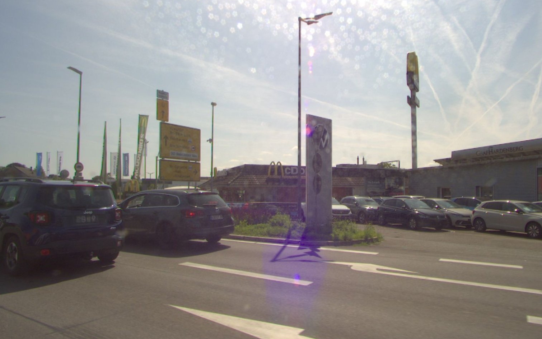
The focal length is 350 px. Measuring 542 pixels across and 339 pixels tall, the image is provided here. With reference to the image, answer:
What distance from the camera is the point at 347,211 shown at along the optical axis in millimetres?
19242

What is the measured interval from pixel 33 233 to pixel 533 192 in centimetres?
2128

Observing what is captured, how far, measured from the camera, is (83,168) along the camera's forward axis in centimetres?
2320

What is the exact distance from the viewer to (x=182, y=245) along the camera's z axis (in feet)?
28.5

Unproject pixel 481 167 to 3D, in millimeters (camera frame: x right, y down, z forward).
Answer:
(12867, -114, 20650)

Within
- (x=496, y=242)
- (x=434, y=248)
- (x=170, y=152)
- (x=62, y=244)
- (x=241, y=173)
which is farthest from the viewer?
(x=241, y=173)

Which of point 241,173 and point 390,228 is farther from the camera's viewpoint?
point 241,173

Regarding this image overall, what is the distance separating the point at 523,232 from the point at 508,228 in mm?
626

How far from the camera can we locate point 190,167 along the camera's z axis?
16703 mm

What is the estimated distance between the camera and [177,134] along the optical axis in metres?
16.2

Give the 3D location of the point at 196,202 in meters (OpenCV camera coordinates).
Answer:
(-1.81, 0.77, 8.79)

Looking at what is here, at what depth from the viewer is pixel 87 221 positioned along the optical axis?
642cm

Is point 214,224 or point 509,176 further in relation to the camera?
point 509,176

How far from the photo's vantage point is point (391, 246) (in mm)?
9761

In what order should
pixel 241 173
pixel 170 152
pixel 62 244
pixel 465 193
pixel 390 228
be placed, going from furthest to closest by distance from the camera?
1. pixel 241 173
2. pixel 465 193
3. pixel 390 228
4. pixel 170 152
5. pixel 62 244

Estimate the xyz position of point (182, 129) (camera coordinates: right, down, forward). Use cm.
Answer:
(-397, -175, 1644)

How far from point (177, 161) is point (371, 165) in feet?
92.4

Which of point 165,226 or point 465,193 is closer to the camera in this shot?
point 165,226

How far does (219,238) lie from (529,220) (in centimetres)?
1261

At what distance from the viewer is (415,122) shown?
30842mm

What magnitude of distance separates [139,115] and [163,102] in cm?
2263

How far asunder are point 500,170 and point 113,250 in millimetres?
20648

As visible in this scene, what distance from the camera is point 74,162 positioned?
75.2 feet
